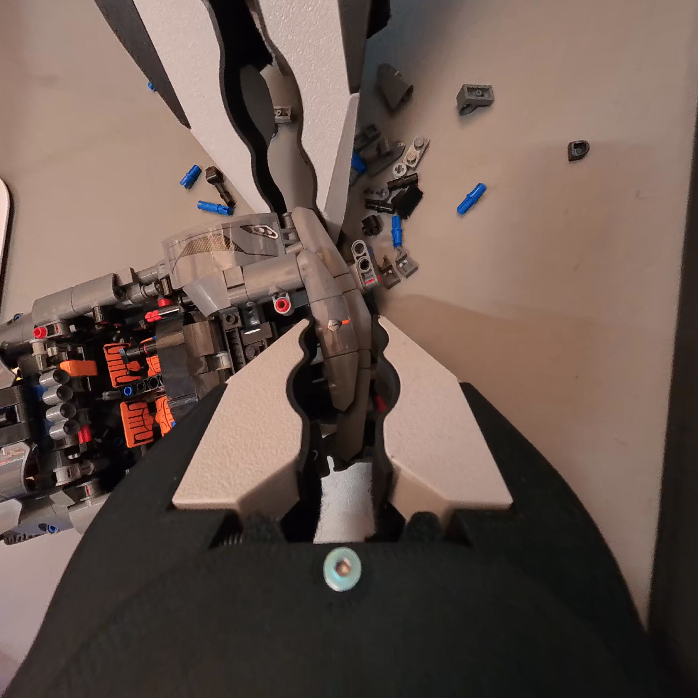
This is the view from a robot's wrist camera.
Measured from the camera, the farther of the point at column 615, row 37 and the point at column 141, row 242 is the point at column 141, row 242.
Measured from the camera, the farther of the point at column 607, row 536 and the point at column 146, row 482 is the point at column 607, row 536.
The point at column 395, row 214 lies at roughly 16.9 cm from the camera.
